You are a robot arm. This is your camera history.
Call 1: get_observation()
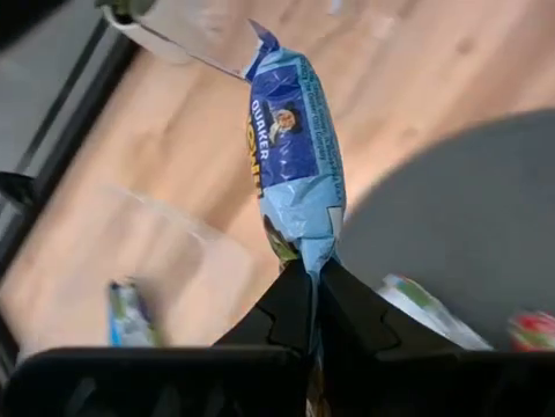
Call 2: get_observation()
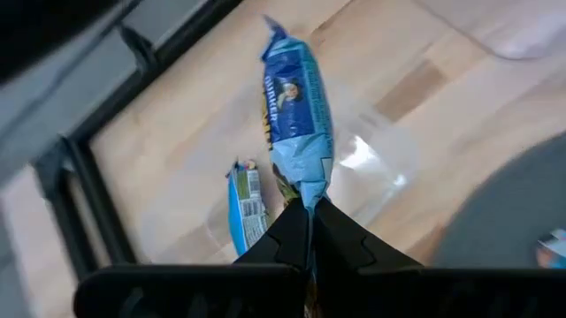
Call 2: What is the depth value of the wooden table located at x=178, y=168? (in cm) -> 32.3 cm.
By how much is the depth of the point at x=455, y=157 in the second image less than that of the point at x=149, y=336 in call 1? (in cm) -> 9.7 cm.
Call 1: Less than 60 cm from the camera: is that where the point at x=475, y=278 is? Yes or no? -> Yes.
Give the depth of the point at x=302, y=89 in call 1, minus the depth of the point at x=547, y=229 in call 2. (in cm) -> -11.4 cm.
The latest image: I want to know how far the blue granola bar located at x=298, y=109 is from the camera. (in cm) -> 9.8 cm.
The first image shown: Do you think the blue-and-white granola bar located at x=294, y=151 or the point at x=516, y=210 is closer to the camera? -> The blue-and-white granola bar located at x=294, y=151.
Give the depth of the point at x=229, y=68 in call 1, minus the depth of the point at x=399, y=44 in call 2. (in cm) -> 9.5 cm.
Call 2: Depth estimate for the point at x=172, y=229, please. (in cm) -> 31.4 cm.
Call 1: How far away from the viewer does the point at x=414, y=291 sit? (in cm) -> 26.1 cm.
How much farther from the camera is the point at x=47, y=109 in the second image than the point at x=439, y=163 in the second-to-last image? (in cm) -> 13.9 cm.
